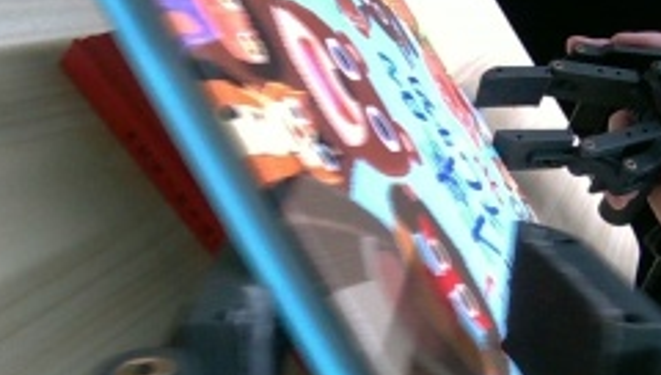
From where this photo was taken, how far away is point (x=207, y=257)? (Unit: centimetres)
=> 18.7 cm
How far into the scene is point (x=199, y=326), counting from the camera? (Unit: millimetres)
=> 71 mm
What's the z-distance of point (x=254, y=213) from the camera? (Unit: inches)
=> 3.0 in
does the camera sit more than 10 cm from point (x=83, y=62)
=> Yes
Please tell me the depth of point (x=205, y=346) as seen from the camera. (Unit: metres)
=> 0.071 m
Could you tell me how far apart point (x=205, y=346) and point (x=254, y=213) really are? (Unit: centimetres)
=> 1.7 cm
